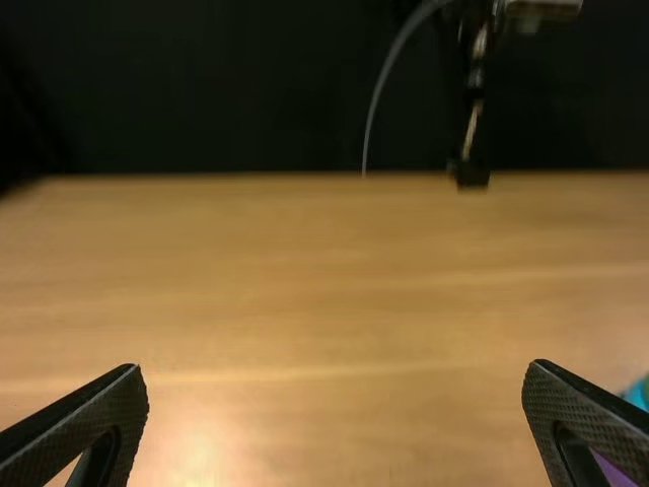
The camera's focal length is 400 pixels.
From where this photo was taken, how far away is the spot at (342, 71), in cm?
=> Approx. 60.7 cm.
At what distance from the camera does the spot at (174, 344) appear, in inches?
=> Approx. 14.3 in.
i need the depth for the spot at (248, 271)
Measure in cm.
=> Approx. 44.4 cm.
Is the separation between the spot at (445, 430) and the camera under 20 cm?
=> No.
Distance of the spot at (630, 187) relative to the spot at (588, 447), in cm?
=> Approx. 72.8 cm.
